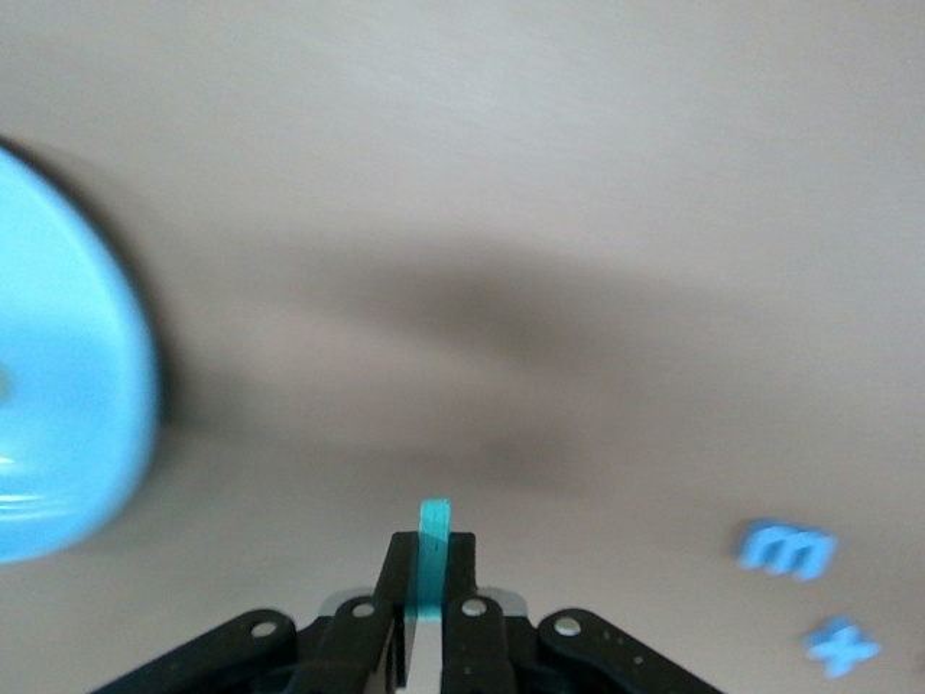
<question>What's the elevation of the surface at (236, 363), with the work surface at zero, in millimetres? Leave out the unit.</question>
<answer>0</answer>
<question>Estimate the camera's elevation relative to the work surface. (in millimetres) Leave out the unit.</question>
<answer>232</answer>
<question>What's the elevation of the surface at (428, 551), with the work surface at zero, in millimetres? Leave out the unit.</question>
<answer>104</answer>
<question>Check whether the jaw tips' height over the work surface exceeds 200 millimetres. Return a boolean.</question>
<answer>False</answer>
